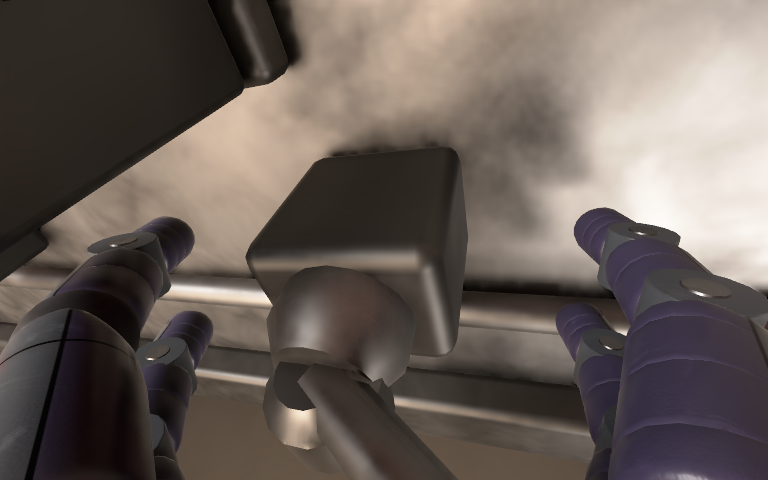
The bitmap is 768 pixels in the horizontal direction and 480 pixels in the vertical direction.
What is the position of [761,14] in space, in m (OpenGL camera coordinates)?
(0.117, 0.070, -0.108)

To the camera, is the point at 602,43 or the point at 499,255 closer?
the point at 602,43

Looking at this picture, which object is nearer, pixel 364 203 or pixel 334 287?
pixel 334 287

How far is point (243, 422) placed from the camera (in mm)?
1870

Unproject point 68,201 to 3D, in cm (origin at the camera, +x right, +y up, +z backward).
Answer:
(-7.4, 0.9, -8.3)

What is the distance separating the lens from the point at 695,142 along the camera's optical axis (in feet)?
0.446

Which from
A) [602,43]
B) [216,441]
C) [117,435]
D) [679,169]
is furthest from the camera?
[216,441]

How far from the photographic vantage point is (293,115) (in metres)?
0.171

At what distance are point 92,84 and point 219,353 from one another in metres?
0.325

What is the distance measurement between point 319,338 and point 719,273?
0.195 m

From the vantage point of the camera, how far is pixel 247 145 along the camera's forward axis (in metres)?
0.189

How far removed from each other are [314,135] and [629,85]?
134mm

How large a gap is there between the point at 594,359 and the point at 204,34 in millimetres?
177

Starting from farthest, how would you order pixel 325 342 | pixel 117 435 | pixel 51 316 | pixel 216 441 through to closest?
pixel 216 441, pixel 325 342, pixel 51 316, pixel 117 435

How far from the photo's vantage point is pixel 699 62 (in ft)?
0.393

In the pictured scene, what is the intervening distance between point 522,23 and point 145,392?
153mm

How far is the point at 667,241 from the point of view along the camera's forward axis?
4.12 inches

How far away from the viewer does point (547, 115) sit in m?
0.143

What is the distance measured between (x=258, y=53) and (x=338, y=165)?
5.4 centimetres

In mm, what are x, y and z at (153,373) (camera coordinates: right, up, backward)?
(-78, -45, -119)

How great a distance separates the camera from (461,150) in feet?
0.530

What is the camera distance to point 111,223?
27.0cm

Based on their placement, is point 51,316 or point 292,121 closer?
point 51,316
